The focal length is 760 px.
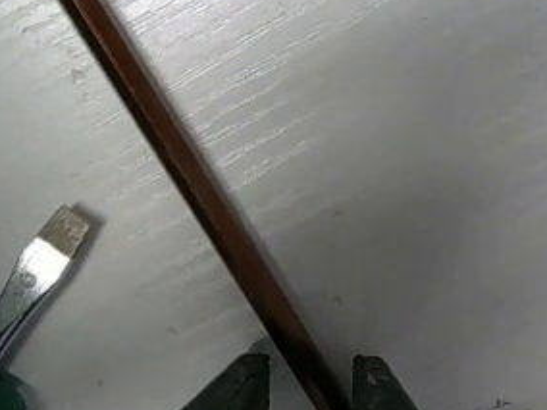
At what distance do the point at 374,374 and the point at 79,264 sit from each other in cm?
5.9

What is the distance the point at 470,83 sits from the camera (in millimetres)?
132

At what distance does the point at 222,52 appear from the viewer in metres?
0.133

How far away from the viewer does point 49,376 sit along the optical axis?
0.151 metres

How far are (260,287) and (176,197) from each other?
0.075ft

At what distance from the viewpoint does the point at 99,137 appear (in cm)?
13.8

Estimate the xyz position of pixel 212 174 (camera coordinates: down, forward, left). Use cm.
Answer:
(-0.5, 13.8, 1.1)

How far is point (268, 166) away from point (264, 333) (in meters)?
0.033

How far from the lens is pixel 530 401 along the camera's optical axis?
149 millimetres

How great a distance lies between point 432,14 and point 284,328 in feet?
0.206

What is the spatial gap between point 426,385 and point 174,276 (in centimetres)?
5.5

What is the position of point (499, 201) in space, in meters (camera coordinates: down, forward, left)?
(-0.001, 0.138, -0.042)

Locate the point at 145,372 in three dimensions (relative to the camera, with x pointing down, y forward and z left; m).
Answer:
(0.033, 0.150, 0.025)

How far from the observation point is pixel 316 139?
0.446 ft

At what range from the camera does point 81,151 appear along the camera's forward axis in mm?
138

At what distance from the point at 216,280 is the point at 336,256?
23 millimetres

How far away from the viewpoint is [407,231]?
0.140m

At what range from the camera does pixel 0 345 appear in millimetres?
144
